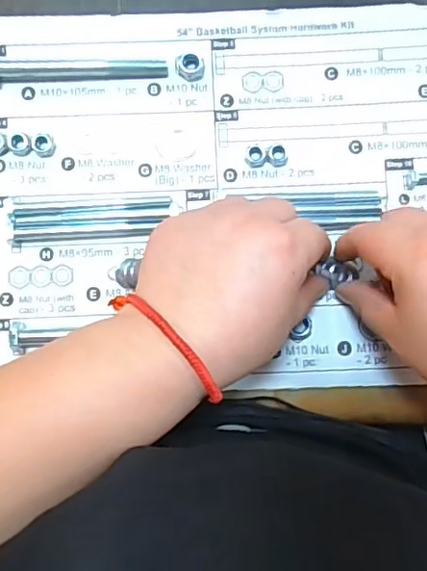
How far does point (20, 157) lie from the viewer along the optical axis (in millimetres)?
337

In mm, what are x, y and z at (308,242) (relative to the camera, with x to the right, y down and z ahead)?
(46, -21, 265)

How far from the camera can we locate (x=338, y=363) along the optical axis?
0.337 m

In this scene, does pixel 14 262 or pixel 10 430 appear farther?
pixel 14 262

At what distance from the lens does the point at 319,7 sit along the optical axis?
0.343 m

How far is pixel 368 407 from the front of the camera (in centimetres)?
35.1

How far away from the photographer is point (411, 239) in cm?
26.0

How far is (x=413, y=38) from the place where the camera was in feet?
1.110

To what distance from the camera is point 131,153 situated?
339mm

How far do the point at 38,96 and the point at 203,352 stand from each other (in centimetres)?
20.6

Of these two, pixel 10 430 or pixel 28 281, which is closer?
pixel 10 430

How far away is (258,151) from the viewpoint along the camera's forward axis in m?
0.335

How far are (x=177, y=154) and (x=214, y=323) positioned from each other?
13.7cm

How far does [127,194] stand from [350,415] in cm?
20.0

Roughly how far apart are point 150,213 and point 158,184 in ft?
0.062

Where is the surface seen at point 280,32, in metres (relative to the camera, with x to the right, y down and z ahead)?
(0.043, -0.163, 0.340)

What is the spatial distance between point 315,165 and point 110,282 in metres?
0.149

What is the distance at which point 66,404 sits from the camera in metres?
0.237

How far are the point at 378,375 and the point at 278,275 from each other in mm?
126

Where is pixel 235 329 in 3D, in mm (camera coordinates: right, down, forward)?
(10, 20, 251)

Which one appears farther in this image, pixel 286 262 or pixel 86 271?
pixel 86 271
